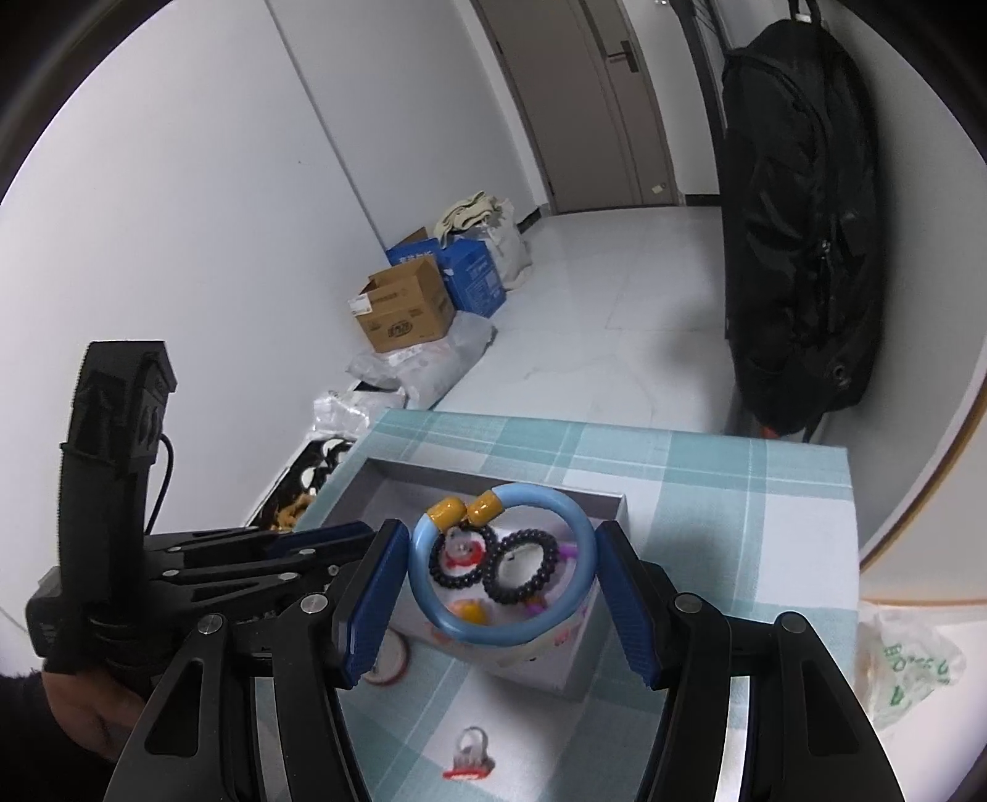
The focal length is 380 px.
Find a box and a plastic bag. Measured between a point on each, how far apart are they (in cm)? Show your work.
Box: at (406, 307), depth ≈ 107.1 cm
Plastic bag: at (426, 371), depth ≈ 107.2 cm
Offset in the image plane ≈ 20.9 cm
Depth offset = 107.2 - 107.1 = 0.1 cm
Total distance = √(offset in the image plane² + depth offset²) = √(20.9² + 0.1²) = 20.9 cm
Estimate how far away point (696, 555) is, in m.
0.196
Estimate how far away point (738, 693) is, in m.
0.129
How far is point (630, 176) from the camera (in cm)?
181.7
